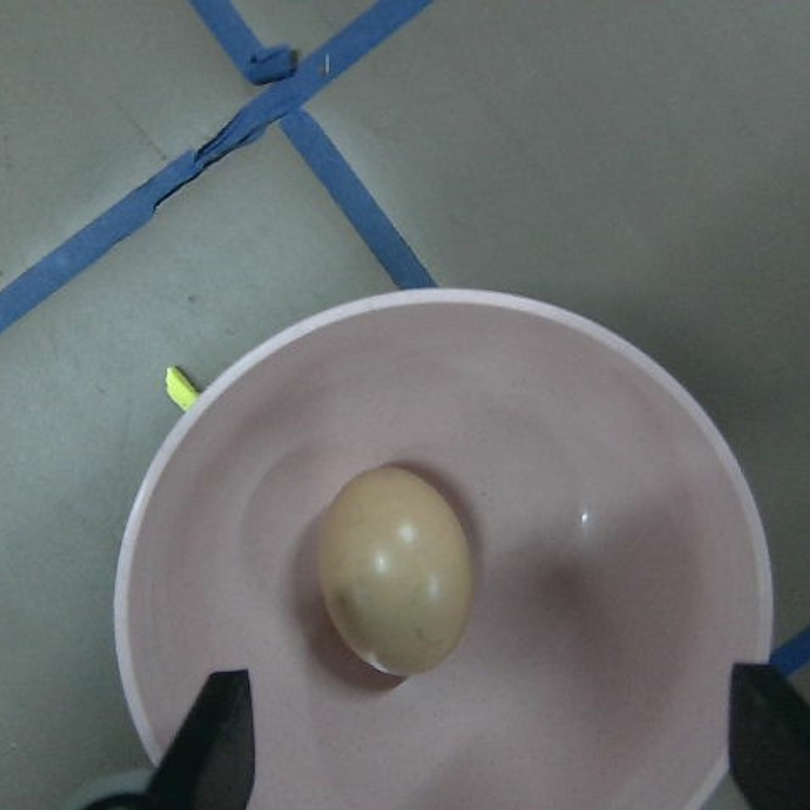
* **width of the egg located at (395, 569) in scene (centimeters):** 4
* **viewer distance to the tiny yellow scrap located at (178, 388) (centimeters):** 24
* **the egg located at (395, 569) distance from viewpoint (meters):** 0.21
